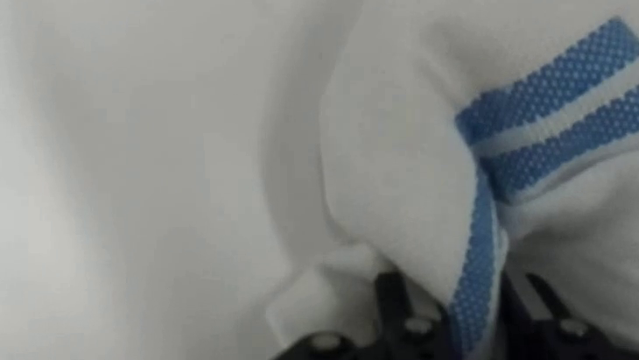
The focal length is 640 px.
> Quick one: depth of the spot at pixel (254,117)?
0.169 m
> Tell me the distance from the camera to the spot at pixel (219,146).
0.171 m
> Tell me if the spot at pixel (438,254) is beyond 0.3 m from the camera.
no
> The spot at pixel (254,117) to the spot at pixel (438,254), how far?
0.059 m
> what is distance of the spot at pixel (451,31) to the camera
0.161 m
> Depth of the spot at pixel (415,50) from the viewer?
0.163 m
